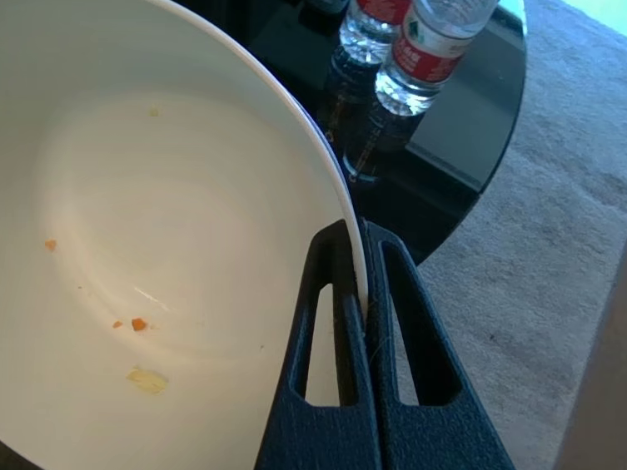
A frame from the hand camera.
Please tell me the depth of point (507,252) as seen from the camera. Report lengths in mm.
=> 1062
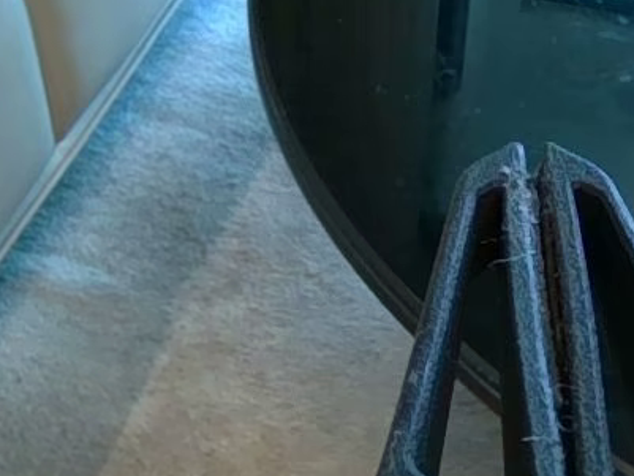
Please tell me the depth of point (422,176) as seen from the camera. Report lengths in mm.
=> 534
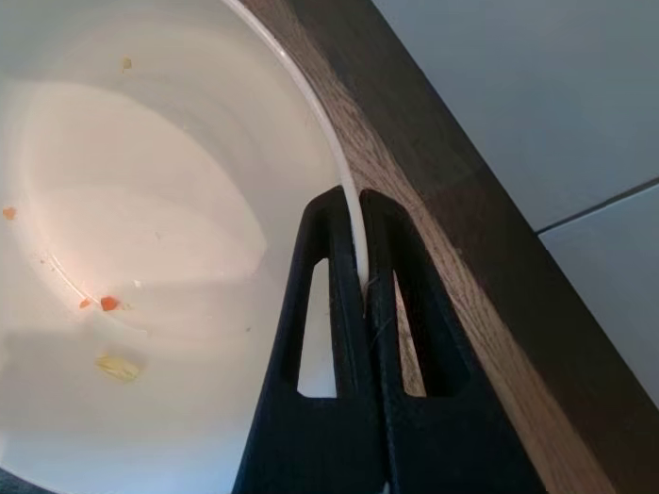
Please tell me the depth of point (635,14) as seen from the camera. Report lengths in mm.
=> 354
